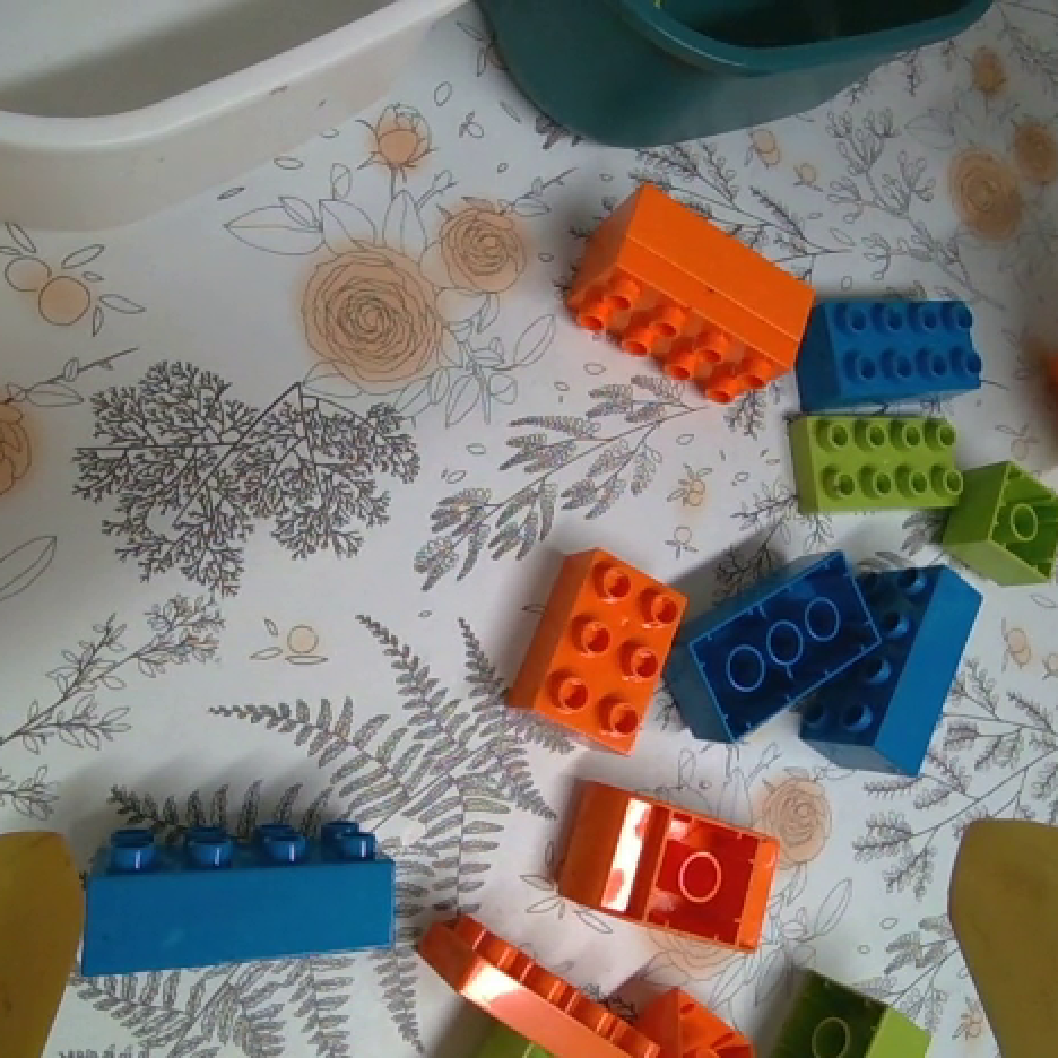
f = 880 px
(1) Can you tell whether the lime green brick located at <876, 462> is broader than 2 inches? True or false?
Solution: false
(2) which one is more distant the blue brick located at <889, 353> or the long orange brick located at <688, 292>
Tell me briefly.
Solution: Probably the blue brick.
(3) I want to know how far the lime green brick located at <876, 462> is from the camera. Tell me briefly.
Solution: About 11.6 inches.
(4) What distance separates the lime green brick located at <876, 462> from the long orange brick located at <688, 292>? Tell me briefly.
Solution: Looks like 3.9 inches.
